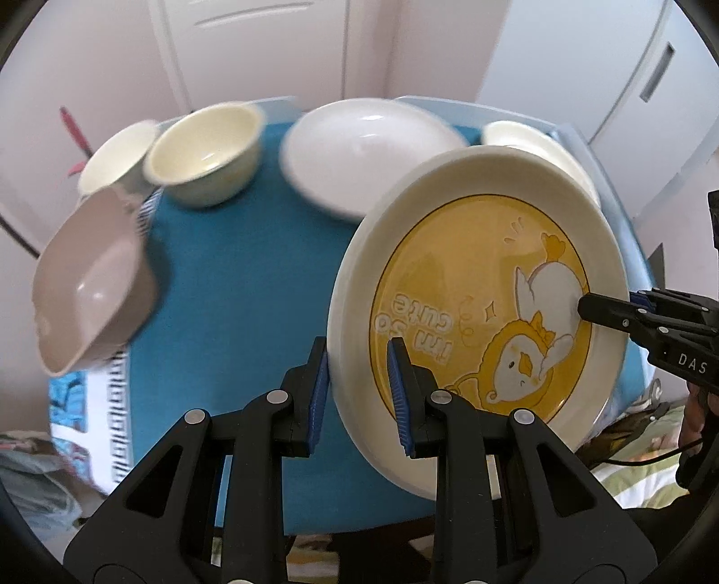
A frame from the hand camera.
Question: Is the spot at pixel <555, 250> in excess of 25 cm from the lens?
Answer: No.

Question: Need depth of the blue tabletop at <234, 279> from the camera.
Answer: 21.6 cm.

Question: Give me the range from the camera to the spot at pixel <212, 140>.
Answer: 24.9 cm.

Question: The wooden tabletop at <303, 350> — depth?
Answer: No wooden tabletop in view, so I can't say.

